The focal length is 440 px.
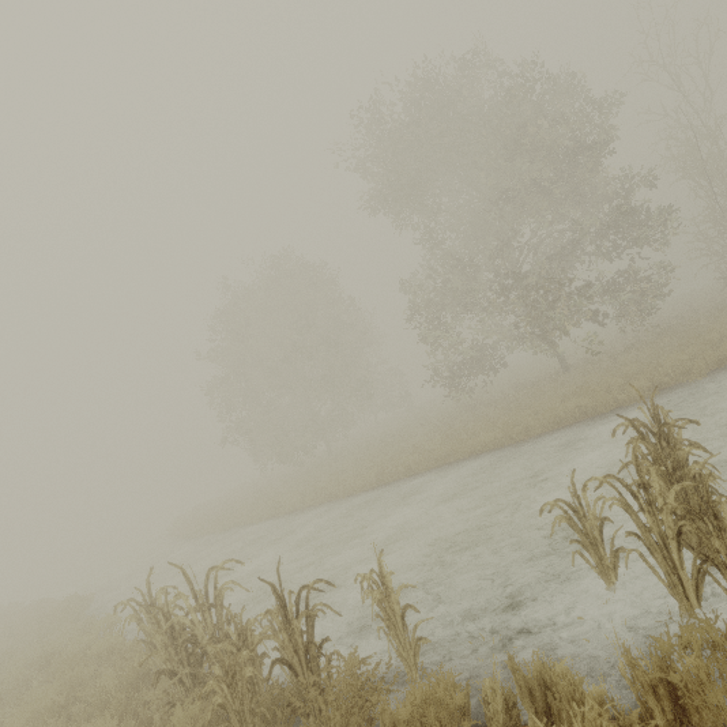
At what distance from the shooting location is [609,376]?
50.8ft

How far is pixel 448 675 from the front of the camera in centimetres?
327

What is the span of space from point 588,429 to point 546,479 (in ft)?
10.2

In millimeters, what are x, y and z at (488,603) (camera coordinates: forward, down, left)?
(6121, 3330, -1754)

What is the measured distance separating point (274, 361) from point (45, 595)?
70.1 feet

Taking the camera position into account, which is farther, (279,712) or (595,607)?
(595,607)

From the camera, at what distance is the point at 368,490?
56.0 ft

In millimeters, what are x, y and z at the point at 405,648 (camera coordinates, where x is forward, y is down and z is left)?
(5110, 3242, -494)

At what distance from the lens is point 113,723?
20.8 ft

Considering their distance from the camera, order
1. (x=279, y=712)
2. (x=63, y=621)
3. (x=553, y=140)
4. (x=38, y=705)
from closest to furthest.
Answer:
(x=279, y=712) → (x=38, y=705) → (x=63, y=621) → (x=553, y=140)

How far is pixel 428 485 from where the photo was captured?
14.0m

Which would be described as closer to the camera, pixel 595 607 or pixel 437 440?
pixel 595 607

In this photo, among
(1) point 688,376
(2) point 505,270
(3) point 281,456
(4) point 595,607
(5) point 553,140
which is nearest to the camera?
(4) point 595,607

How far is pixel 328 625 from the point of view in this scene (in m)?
7.65

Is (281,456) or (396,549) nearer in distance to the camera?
(396,549)

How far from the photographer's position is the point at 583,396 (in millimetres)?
13695

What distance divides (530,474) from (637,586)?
18.8 ft

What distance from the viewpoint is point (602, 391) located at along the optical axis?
44.6 feet

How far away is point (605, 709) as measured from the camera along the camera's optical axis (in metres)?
3.12

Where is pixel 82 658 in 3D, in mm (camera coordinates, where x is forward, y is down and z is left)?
(10423, 6493, 6169)

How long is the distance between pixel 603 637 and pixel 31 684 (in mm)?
12565

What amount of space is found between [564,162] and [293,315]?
1856 centimetres
